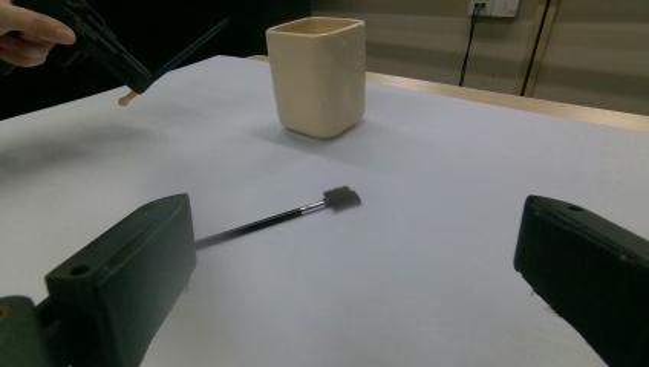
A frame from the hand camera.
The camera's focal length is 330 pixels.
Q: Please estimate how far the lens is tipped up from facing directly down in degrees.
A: about 55 degrees
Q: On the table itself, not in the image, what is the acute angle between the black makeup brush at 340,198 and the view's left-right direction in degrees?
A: about 10 degrees
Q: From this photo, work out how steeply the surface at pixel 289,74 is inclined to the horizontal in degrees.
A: about 89 degrees
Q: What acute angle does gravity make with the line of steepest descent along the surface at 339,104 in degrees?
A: about 2 degrees
